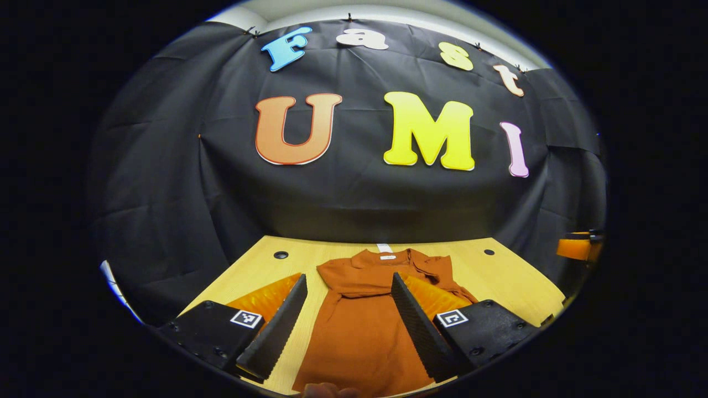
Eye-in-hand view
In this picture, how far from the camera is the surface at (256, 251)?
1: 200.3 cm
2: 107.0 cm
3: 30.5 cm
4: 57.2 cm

4

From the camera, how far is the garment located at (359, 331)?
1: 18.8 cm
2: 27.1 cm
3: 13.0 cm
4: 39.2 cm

2

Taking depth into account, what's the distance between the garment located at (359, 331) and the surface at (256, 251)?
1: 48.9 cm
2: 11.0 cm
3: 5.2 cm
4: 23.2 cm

1

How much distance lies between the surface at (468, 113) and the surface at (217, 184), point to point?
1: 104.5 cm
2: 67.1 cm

1

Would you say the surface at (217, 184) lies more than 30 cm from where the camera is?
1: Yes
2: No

1

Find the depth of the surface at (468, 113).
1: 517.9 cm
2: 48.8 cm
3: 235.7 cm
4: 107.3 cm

2

